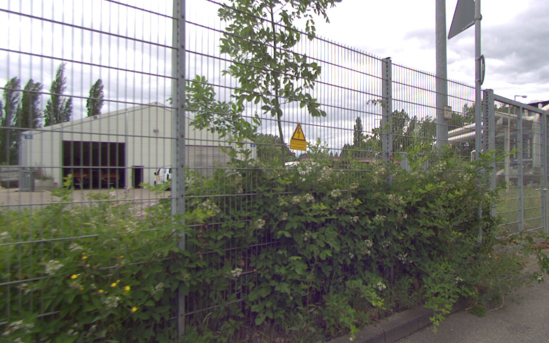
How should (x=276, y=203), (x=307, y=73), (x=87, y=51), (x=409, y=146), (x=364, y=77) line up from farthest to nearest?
(x=409, y=146), (x=364, y=77), (x=307, y=73), (x=276, y=203), (x=87, y=51)

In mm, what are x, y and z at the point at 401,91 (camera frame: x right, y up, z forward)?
(1508, 906, 4432)

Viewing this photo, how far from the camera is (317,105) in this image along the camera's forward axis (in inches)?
147

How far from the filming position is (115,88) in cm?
241

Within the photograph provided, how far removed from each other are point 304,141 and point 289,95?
1.35ft

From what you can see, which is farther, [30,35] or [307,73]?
[307,73]

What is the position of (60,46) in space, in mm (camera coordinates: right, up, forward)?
(-1246, 705, 2317)

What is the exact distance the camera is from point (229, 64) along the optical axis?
9.57ft

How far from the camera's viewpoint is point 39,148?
32121 millimetres

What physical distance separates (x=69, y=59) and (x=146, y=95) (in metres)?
0.46

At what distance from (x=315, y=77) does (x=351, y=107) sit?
21.5 inches

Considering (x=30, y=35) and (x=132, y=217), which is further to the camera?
(x=132, y=217)

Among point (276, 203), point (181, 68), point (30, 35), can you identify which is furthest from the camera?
point (276, 203)

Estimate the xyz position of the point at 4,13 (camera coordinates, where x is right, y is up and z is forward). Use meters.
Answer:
(-1.41, 0.79, 2.09)

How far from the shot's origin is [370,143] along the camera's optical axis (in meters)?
4.34

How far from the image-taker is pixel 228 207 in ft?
10.3

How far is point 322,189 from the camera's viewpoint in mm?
3501

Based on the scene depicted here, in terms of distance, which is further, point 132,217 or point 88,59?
point 132,217

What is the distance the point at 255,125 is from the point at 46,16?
1.96 metres

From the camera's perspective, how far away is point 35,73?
218 centimetres

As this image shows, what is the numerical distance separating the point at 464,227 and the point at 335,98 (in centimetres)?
315

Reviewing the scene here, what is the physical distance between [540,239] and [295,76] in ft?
21.0

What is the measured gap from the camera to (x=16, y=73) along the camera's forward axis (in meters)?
2.13
